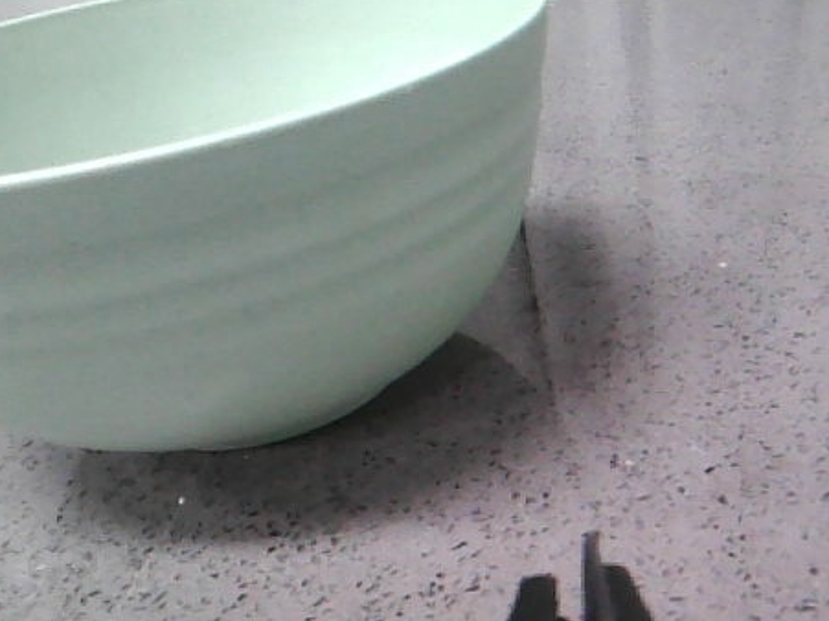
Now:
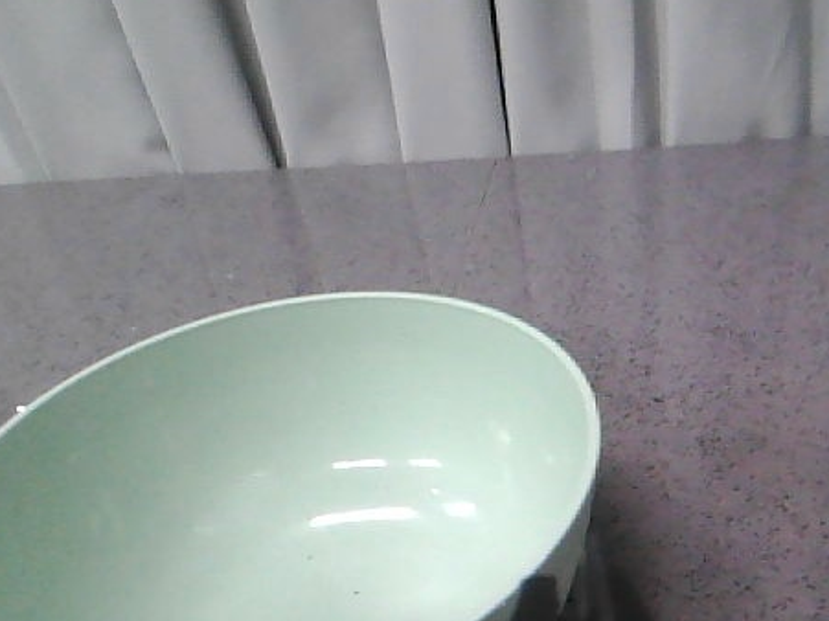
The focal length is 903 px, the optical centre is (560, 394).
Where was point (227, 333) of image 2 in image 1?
[130, 14]
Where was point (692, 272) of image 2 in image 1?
[680, 68]
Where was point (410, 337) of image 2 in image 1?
[342, 15]
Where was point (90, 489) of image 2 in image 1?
out of view
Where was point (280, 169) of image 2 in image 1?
hidden
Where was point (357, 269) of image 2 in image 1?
hidden
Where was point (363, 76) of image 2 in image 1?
out of view
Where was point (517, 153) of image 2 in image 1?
hidden
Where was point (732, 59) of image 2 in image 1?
out of view
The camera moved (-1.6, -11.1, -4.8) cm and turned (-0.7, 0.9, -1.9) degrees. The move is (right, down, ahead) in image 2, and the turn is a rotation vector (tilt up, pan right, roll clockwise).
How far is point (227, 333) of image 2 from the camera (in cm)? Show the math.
Same point in image 1: (130, 14)
Lens distortion: small
With the camera's turn undone = (130, 14) rotated by (0.7, -0.9, 1.9) degrees = (123, -16)
Disparity in y = -16 - 333 = -349 px
Pixels from centre = -16 - 394 = -410 px
Depth = (focal length * move down - pixels from centre * move ahead) / disparity = (903 * (-11.1) - (-410) * (-4.8)) / (-349) = (-10023.3 - 1968) / (-349) = -11991.3 / (-349) = 34.4 cm
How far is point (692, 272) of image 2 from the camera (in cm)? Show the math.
Same point in image 1: (680, 68)
Lens distortion: small
With the camera's turn undone = (680, 68) rotated by (0.7, -0.9, 1.9) degrees = (677, 60)
Disparity in y = 60 - 272 = -212 px
Pixels from centre = 60 - 394 = -334 px
Depth = (focal length * move down - pixels from centre * move ahead) / disparity = (903 * (-11.1) - (-334) * (-4.8)) / (-212) = (-10023.3 - 1603.2) / (-212) = -11626.5 / (-212) = 54.8 cm
